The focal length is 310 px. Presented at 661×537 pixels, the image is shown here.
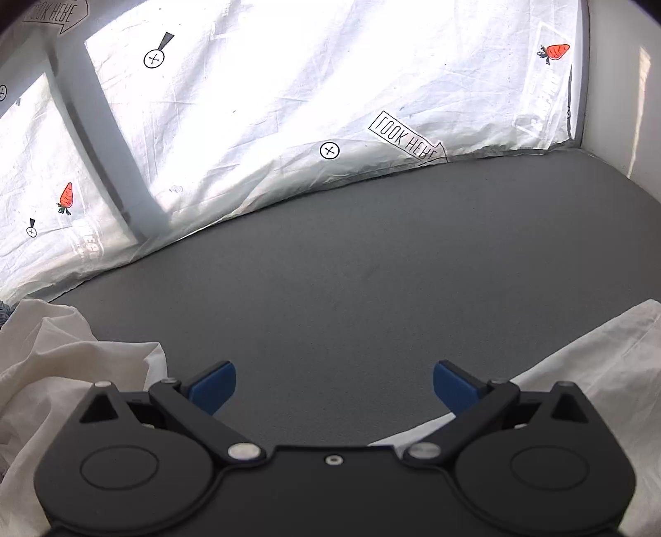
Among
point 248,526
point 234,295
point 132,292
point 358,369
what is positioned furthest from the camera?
point 132,292

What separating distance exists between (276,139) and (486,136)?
12.93 inches

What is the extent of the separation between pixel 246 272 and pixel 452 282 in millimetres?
206

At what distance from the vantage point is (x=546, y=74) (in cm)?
33.8

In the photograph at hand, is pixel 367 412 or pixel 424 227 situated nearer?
pixel 367 412

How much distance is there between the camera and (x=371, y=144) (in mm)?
423

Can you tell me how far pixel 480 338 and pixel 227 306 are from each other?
229 mm

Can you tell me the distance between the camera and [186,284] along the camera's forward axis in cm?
33.2

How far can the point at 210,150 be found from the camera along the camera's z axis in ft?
1.22

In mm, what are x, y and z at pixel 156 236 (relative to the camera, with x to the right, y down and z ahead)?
(-285, -77, 419)

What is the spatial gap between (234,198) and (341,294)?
0.832ft

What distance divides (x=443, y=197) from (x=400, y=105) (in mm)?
180

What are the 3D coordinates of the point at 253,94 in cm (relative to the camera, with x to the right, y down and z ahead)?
(-11.0, -25.0, 33.4)

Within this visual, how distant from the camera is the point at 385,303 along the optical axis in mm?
248

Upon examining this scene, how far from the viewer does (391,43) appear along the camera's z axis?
12.58 inches

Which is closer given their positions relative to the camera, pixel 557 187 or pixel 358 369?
pixel 358 369

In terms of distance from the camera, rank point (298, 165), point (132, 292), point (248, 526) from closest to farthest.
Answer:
point (248, 526)
point (132, 292)
point (298, 165)

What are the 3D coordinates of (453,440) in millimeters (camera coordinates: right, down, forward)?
(26, 34, 58)

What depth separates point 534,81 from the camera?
352 mm

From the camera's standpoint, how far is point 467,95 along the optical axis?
0.39 meters

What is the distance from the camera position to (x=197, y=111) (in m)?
0.33

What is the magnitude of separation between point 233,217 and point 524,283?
37.1 centimetres

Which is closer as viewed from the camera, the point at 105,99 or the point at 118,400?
the point at 118,400
